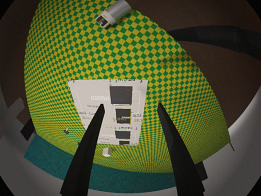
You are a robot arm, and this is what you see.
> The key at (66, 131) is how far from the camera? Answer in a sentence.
Relative to the camera, the key at (66, 131) sits at a depth of 33.6cm.
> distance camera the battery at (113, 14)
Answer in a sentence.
From where the picture was taken, the battery at (113, 14) is about 11.1cm away.
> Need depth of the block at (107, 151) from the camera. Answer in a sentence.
In this image, the depth of the block at (107, 151) is roughly 37.5cm.
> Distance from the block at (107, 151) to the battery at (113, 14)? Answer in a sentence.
Going straight from the battery at (113, 14) to the block at (107, 151) covers 47.4cm.
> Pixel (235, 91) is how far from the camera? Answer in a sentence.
The distance from the camera to pixel (235, 91) is 125.6cm.
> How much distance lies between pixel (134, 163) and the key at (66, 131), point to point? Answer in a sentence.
The estimated distance from the key at (66, 131) to pixel (134, 163) is 47.9cm.
